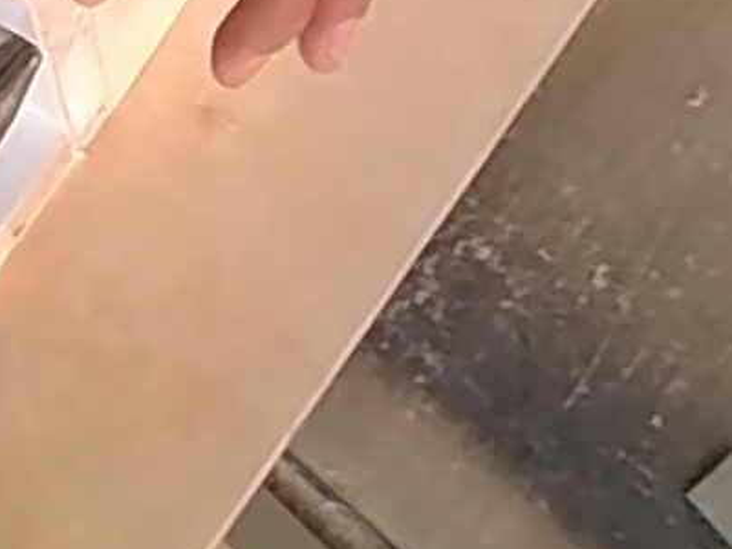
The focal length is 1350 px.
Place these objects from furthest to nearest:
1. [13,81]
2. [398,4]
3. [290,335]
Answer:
[398,4] > [290,335] > [13,81]

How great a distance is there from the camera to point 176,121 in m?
0.380

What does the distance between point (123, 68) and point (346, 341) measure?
0.096m

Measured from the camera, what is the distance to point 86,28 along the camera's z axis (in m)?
0.328

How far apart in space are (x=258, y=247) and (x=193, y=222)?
0.020 metres

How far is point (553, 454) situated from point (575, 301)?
4.6 cm

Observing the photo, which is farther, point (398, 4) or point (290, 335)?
point (398, 4)

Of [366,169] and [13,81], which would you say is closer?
[13,81]

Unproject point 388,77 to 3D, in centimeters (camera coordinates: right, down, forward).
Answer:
(0.6, -5.7, 38.8)

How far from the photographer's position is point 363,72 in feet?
1.271

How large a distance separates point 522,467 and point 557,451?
0.036 ft

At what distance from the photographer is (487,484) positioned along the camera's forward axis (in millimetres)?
374

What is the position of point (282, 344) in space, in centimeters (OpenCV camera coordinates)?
(-2.2, 1.9, 35.8)

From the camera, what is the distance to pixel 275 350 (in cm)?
35.7

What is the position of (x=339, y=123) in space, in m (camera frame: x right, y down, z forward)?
(-0.008, -0.043, 0.383)

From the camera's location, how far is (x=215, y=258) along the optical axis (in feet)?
1.198

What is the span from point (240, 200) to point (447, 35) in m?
0.079

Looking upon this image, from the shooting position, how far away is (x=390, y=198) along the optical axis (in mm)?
376

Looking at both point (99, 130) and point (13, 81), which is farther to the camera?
point (99, 130)

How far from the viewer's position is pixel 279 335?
35.8 centimetres

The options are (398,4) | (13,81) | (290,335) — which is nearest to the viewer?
(13,81)

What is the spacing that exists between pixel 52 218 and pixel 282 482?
31.15 inches

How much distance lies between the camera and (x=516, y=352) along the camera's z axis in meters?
0.389
